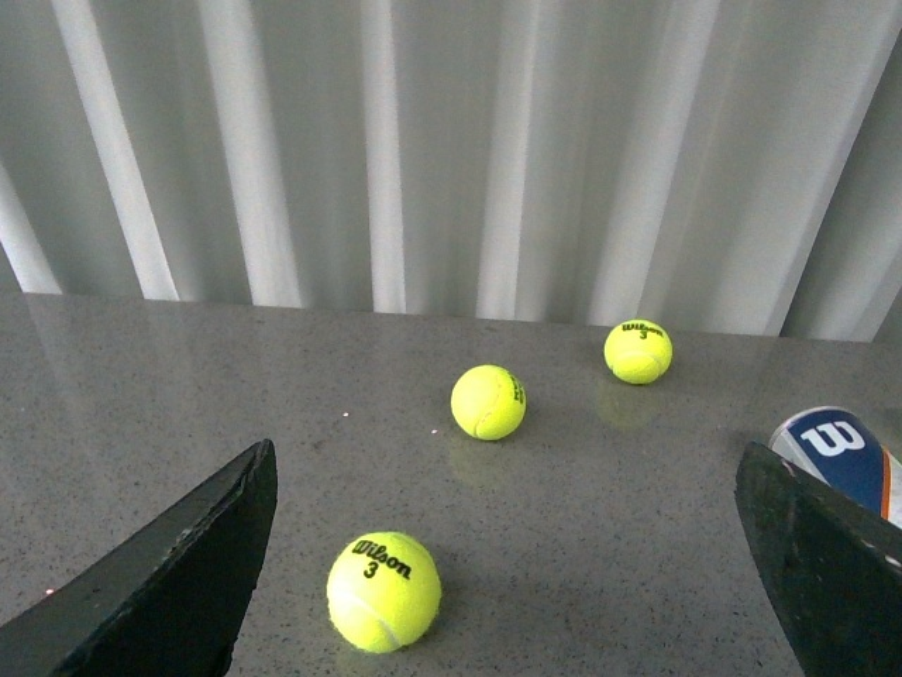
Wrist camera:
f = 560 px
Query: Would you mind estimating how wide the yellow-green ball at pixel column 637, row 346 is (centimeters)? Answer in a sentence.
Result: I'd say 6.6cm.
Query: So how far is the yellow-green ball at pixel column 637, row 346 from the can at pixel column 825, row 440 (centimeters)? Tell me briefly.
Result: Just about 22.2cm.
